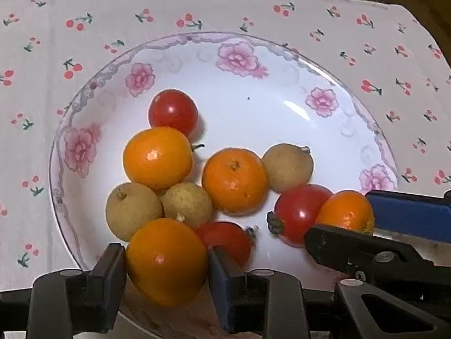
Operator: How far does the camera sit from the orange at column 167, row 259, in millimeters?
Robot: about 143 mm
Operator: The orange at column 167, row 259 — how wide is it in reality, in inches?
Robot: about 1.3 in
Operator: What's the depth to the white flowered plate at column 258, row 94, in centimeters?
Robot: about 25.2 cm
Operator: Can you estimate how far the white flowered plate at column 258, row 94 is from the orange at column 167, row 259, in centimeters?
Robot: about 14.5 cm
